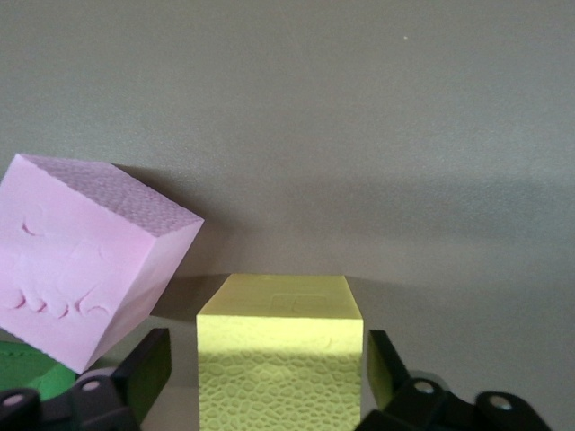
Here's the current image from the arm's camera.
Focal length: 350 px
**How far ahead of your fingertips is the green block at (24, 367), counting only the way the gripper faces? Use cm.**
1.1 cm.

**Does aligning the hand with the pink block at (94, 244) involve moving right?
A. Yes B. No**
B

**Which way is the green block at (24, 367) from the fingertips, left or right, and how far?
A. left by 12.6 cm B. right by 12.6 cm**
A

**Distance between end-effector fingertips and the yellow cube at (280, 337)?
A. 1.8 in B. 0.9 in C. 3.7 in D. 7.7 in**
A

